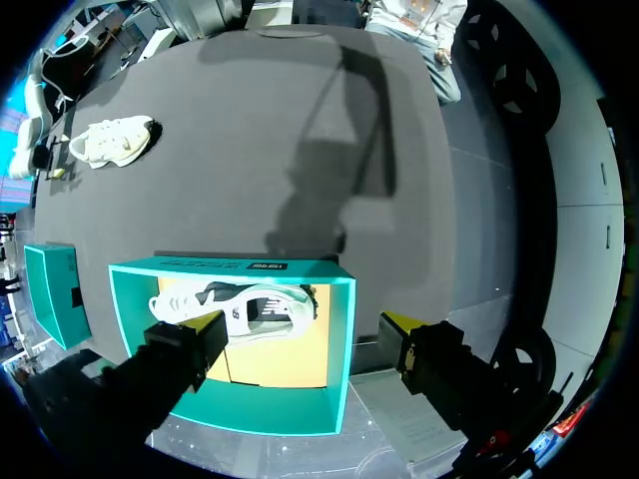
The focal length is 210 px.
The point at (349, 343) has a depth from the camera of 242 millimeters.
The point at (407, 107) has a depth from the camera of 374 millimeters.
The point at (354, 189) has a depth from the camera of 374 millimeters.
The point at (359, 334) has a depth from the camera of 387 millimeters.
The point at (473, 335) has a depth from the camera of 1273 millimeters.
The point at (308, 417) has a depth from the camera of 286 millimeters.
